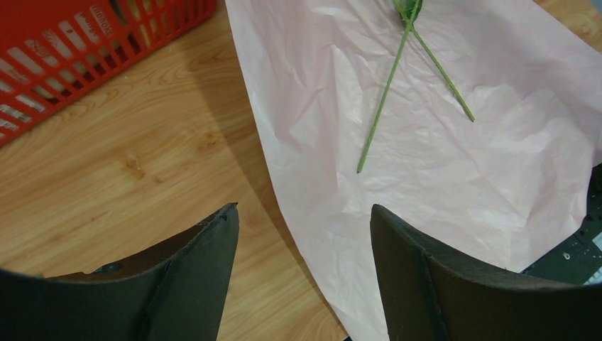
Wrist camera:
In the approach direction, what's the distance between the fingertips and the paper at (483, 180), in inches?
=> 6.6 inches.
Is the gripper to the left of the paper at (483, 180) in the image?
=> Yes.
